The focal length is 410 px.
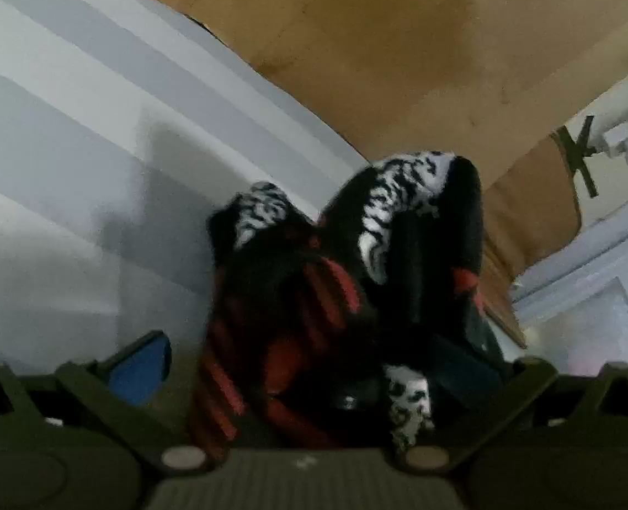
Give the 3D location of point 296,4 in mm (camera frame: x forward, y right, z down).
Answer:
(361, -17, -250)

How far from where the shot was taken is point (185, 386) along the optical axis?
0.513 feet

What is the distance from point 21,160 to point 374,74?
397mm

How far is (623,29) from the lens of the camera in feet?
1.249

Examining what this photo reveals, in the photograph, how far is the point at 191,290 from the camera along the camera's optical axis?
18.4 centimetres

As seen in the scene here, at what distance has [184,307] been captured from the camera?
177mm

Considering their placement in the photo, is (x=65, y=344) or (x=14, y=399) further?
(x=65, y=344)

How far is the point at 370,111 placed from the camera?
478mm

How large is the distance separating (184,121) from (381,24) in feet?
0.901

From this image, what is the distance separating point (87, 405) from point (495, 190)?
671 mm

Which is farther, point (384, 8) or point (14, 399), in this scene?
point (384, 8)

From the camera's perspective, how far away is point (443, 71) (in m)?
0.449

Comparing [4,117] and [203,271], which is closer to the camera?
[4,117]

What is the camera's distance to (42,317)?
4.76 inches

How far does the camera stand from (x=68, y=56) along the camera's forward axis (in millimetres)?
183

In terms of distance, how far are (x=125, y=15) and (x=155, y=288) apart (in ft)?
0.715

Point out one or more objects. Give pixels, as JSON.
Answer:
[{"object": "dark cloth", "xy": [350, 279]}]

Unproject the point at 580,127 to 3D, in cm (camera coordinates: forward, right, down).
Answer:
(55.1, 43.7, -20.3)
